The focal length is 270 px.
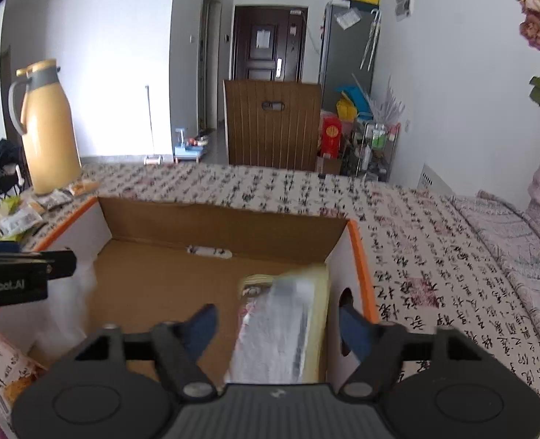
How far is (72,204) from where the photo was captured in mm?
440

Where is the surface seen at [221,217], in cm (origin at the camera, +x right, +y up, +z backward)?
(-5.6, 0.3, -30.9)

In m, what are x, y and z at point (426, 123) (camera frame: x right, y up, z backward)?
(0.891, 0.575, -1.320)

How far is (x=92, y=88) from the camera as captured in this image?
7.581 feet

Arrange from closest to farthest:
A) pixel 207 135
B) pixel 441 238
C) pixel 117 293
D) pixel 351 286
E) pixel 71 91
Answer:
pixel 351 286 < pixel 117 293 < pixel 441 238 < pixel 71 91 < pixel 207 135

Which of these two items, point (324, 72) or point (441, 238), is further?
point (324, 72)

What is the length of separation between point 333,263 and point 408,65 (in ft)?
6.331

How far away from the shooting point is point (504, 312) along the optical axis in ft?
0.831

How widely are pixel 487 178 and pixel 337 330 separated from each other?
977 millimetres

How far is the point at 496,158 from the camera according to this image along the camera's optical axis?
28.41 inches

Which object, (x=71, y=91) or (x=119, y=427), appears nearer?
(x=119, y=427)

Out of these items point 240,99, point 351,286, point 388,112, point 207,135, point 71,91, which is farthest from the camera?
point 207,135

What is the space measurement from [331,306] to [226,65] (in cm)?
452.4

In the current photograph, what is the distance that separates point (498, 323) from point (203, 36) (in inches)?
150.83

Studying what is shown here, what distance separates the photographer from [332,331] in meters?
0.230

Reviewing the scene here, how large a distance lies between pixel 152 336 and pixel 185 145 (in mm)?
2897

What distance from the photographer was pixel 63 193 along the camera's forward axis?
0.461 m

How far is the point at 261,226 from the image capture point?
308 millimetres

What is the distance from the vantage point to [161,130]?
2565 millimetres

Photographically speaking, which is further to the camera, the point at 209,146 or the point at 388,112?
the point at 209,146

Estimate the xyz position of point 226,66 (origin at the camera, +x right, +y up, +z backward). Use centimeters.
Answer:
(-72.0, 250.4, -392.7)

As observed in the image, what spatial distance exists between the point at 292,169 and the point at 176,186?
28.61 inches

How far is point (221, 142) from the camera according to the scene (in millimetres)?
3314
